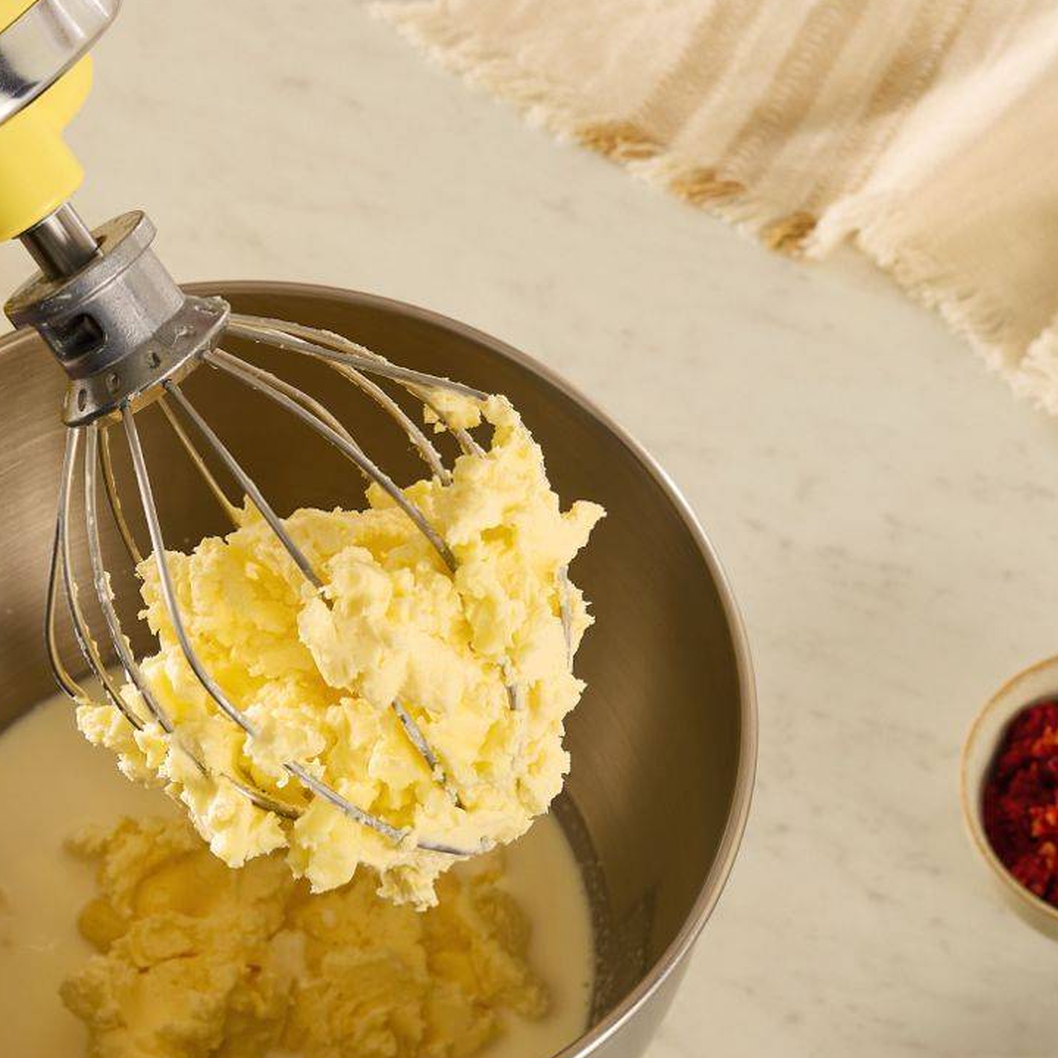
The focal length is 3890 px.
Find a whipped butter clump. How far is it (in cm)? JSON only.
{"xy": [371, 669], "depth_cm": 82.1}
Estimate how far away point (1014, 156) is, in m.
1.11
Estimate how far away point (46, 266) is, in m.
0.79
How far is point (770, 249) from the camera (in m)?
1.13
